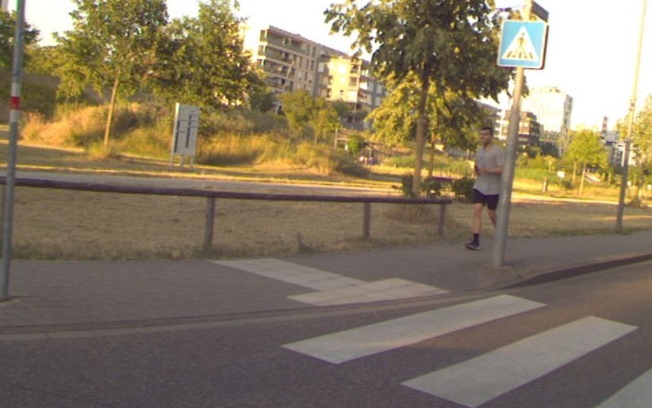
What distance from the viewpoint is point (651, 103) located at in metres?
42.8

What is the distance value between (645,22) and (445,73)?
8.53m

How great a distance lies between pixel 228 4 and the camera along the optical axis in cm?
3638

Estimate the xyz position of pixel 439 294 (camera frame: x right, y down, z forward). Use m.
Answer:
(1.25, 0.94, 8.76)

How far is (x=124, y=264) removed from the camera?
8439 millimetres

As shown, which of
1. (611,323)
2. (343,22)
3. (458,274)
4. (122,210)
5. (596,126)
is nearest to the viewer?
(611,323)

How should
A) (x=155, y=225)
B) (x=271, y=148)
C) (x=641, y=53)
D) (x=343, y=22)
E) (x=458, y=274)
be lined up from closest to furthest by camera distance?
(x=458, y=274) < (x=155, y=225) < (x=343, y=22) < (x=641, y=53) < (x=271, y=148)

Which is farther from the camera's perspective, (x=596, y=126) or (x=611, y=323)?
(x=596, y=126)

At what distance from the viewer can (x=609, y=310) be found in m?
9.09

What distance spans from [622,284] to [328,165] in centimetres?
2644

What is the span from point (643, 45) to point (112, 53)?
17.4 meters

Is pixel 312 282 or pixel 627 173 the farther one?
pixel 627 173

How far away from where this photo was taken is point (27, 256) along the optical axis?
812cm

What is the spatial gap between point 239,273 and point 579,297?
4184 mm

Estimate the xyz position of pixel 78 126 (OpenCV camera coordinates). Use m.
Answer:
(-12.16, -3.72, 39.79)

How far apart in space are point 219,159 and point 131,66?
1105 cm

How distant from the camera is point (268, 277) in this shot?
857cm

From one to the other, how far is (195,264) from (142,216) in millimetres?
4372

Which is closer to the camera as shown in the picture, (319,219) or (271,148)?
(319,219)

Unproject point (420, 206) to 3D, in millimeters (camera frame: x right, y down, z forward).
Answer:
(1470, 34, 12252)

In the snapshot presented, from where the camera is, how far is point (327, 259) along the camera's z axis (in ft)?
32.8

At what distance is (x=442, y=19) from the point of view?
14905 millimetres

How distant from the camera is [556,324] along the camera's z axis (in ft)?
26.1
